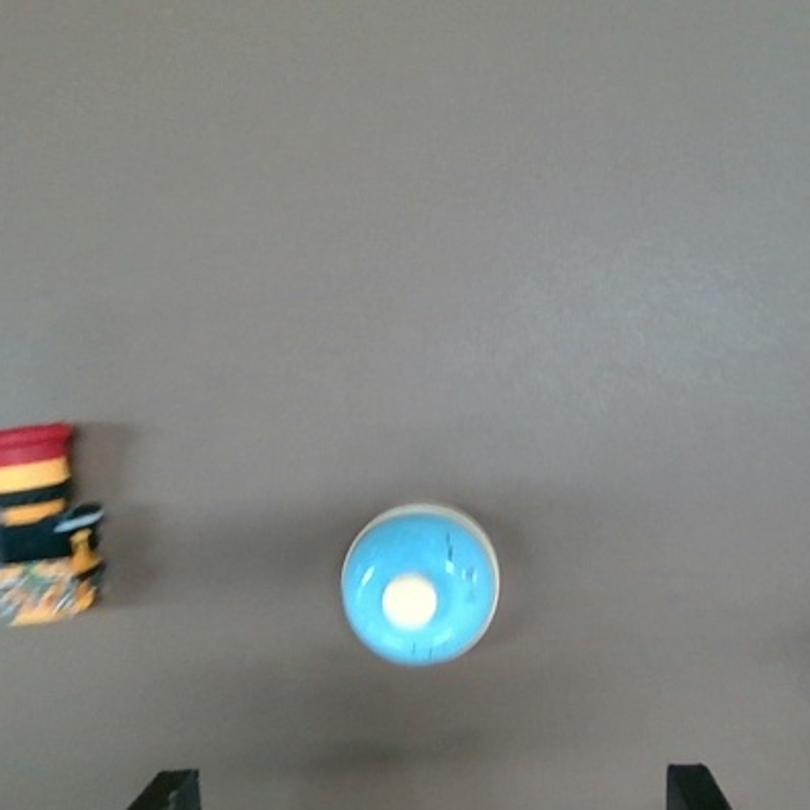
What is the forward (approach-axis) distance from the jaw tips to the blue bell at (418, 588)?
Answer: 132 mm
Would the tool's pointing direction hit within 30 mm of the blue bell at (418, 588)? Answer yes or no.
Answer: yes
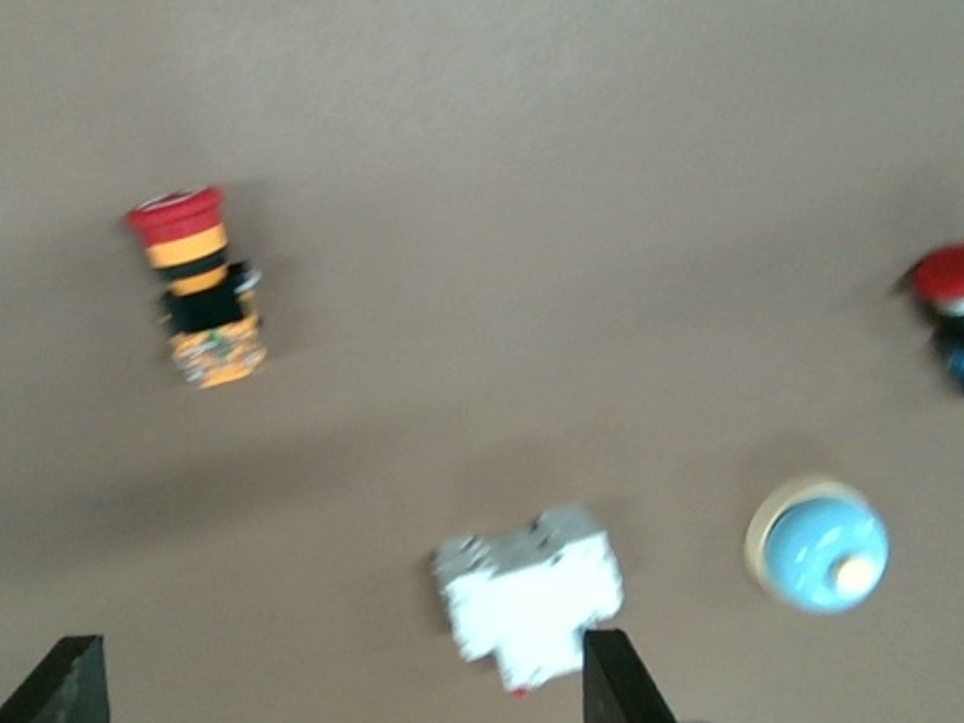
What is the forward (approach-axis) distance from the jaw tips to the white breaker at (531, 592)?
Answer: 199 mm
